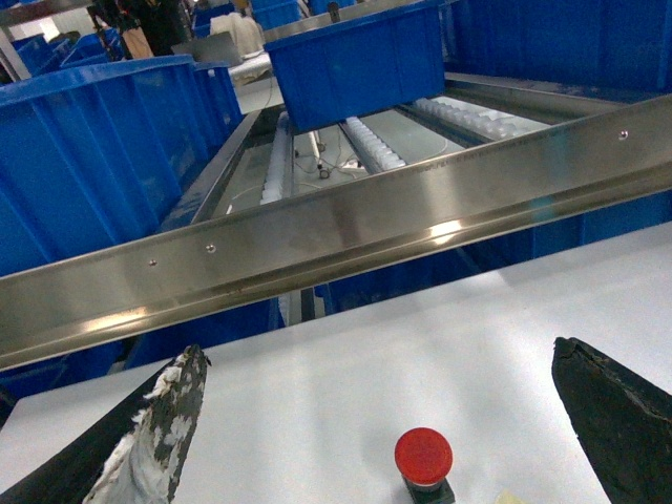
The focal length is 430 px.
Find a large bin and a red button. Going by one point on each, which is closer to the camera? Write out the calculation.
Large bin: pixel (355, 53), depth ≈ 80.1 cm
Red button: pixel (423, 454), depth ≈ 28.0 cm
Compare the depths: 28.0 < 80.1
Closer to the camera: red button
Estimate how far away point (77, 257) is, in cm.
38.6
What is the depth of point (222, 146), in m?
0.826
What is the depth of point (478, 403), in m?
0.384
